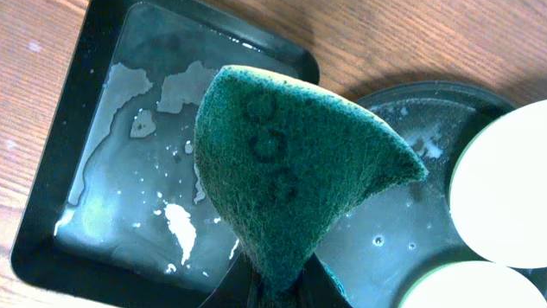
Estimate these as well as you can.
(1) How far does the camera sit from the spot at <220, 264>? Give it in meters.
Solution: About 0.295 m.
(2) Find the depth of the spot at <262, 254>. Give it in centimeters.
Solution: Around 7.1 cm.
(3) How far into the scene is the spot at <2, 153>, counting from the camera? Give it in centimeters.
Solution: I'd estimate 25.7 cm.
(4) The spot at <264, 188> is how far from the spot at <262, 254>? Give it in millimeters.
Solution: Somewhere around 17 mm.
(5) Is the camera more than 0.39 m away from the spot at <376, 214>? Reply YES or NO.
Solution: NO.
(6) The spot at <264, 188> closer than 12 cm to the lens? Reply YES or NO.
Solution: YES.
